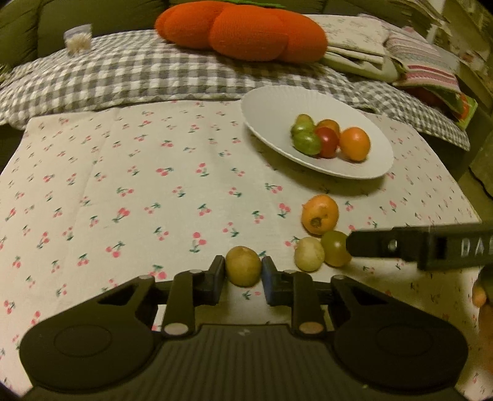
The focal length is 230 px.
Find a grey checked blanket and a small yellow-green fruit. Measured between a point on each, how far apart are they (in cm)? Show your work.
Grey checked blanket: pixel (123, 73), depth ~ 29.0 cm
Small yellow-green fruit: pixel (243, 270), depth ~ 14.5 cm
Gap in the image plane ~ 32.5 cm
Depth gap = 29.0 - 14.5 = 14.5 cm
Distance = sqrt(gap in the image plane**2 + depth gap**2) = sqrt(32.5**2 + 14.5**2) = 35.6 cm
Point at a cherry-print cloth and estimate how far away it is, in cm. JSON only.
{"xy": [138, 184], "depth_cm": 21.7}
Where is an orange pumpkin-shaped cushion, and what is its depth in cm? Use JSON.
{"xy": [243, 29], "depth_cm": 28.1}
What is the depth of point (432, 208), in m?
0.262
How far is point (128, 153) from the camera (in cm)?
24.4
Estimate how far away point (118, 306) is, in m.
0.068
